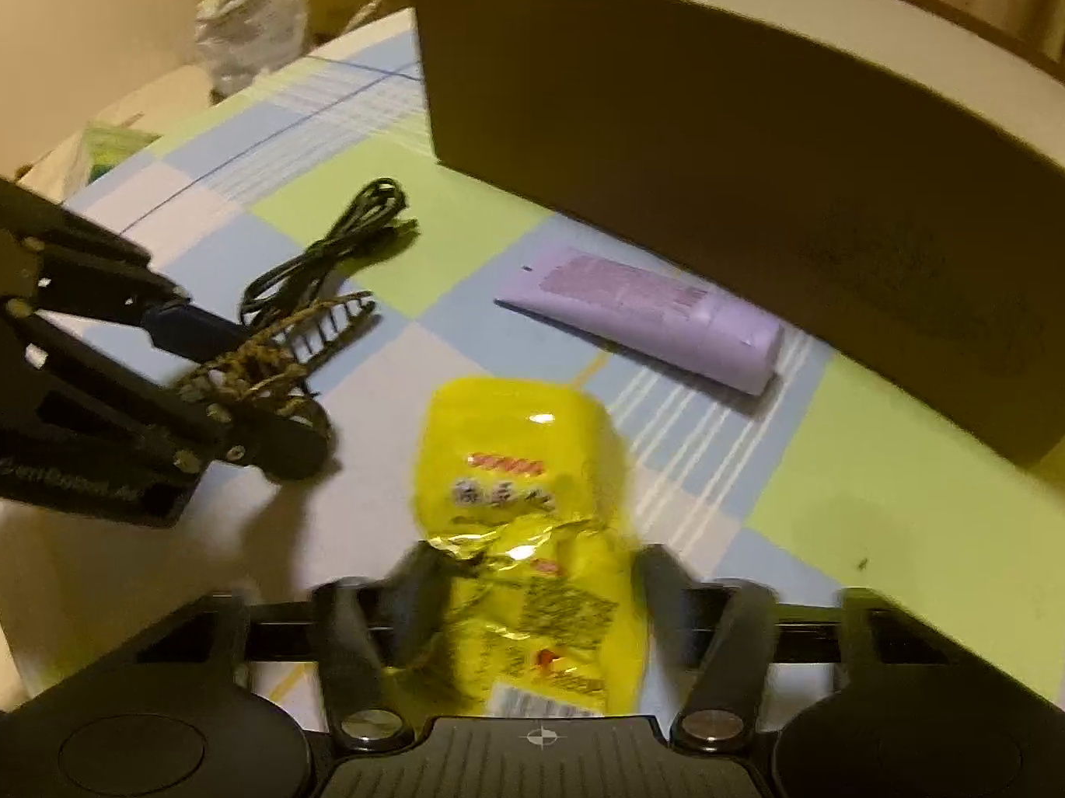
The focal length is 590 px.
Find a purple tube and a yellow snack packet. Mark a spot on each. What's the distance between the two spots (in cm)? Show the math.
Purple tube: at (696, 327), depth: about 19.1 cm
Yellow snack packet: at (518, 464), depth: about 12.5 cm
Difference across the image: about 7.1 cm
Depth difference = 19.1 - 12.5 = 6.6 cm
Distance = sqrt(difference across the image^2 + depth difference^2) = sqrt(7.1^2 + 6.6^2) = 9.7 cm
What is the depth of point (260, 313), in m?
0.214
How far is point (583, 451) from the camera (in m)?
0.126
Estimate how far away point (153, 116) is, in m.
1.031
